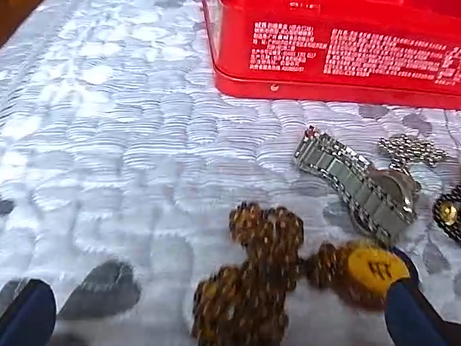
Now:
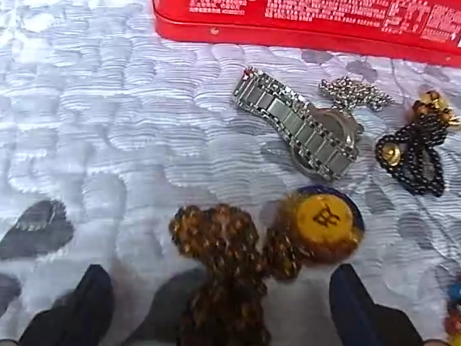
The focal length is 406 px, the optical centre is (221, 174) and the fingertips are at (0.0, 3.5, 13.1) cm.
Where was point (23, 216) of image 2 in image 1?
[89, 276]
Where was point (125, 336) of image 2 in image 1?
out of view
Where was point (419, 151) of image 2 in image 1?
out of view
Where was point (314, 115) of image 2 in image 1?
[373, 177]
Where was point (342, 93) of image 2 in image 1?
[400, 152]
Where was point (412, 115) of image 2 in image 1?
out of view
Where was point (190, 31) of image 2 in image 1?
[250, 87]
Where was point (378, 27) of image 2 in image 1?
[432, 79]
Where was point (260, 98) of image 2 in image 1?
[320, 159]
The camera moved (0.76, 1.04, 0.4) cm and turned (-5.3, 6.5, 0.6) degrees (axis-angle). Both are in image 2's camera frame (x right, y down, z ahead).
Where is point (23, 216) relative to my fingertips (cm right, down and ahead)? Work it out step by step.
In image 1: (89, 276)
Lens distortion: too large to triangulate
Depth by eye: about 13.4 cm
Right of the camera: about -7.2 cm
Down from the camera: about 1.6 cm
Offset = (right, down, depth) - fingertips = (-7.2, 1.6, 13.4) - (0.0, 3.5, 13.1) = (-7.2, -1.9, 0.3) cm
Between the fingers? no
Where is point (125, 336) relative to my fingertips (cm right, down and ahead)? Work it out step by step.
In image 1: out of view, so can't triangulate
Depth by eye: about 11.4 cm
Right of the camera: about -2.9 cm
Down from the camera: about 4.9 cm
Offset = (right, down, depth) - fingertips = (-2.9, 4.9, 11.4) - (0.0, 3.5, 13.1) = (-2.9, 1.4, -1.7) cm
Between the fingers? maybe
